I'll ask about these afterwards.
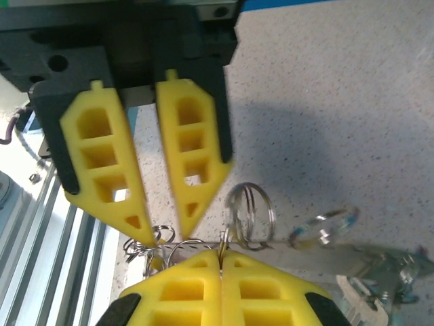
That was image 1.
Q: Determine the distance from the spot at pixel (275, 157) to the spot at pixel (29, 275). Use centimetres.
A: approximately 28.9 centimeters
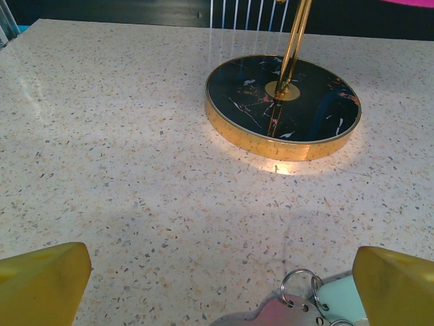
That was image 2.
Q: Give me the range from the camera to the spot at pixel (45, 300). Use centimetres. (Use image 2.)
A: approximately 7.3 centimeters
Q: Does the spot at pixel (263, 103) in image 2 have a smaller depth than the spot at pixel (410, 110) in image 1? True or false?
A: true
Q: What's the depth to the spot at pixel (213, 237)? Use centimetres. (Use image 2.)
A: approximately 18.0 centimeters
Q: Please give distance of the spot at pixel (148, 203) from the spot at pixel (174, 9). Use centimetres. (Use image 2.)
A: approximately 33.4 centimeters
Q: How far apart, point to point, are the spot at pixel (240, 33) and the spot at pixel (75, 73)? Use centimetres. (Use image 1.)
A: approximately 46.2 centimeters
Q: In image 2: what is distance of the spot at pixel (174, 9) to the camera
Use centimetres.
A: approximately 40.0 centimeters
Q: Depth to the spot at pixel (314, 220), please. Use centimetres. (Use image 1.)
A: approximately 26.5 centimeters
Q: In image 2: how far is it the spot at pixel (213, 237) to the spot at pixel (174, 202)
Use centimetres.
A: approximately 3.9 centimeters
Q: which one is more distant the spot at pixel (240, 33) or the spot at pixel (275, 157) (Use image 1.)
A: the spot at pixel (240, 33)
